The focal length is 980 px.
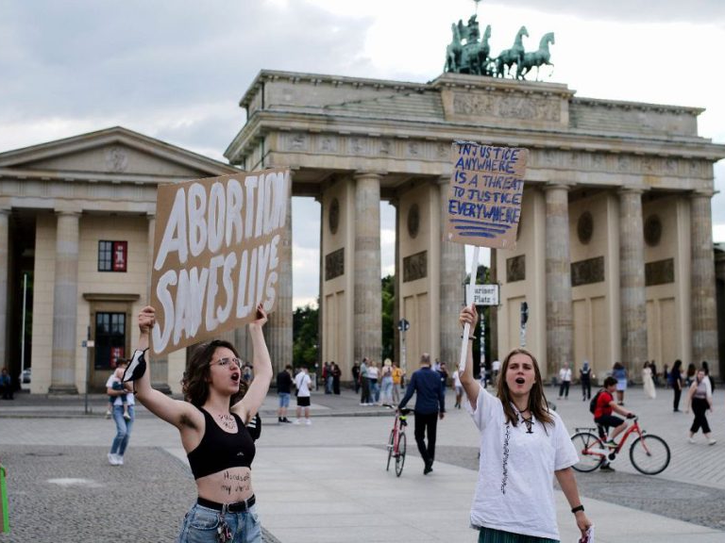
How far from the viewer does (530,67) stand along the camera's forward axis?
199 ft

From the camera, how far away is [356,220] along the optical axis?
5528cm

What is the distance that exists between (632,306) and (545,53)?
1654 centimetres

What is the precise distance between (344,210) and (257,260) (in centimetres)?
5157

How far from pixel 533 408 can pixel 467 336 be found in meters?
0.68

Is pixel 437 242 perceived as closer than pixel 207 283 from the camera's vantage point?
No

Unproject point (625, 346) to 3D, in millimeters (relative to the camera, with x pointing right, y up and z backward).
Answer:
(16043, -4578, -59829)

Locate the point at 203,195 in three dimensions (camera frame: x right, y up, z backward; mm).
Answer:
(-893, 427, -5514)

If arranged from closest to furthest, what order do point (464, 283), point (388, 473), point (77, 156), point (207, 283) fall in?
1. point (207, 283)
2. point (388, 473)
3. point (77, 156)
4. point (464, 283)

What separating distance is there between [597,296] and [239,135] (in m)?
24.8

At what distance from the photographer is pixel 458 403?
121 ft

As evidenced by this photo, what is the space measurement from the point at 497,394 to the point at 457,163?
9.11 feet

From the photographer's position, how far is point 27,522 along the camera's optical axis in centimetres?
1114

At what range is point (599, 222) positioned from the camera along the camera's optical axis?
6352cm

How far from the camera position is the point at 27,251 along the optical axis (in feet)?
194

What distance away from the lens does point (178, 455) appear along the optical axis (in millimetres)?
19026

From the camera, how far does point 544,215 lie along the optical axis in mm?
60155

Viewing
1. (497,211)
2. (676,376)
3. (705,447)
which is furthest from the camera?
(676,376)

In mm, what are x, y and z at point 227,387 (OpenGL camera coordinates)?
(-701, -607, -5115)

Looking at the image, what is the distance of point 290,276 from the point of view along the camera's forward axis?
54574 millimetres

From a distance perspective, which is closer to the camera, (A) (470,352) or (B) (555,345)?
(A) (470,352)

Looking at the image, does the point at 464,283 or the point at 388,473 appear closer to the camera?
the point at 388,473

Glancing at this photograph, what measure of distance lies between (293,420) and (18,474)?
15.3m
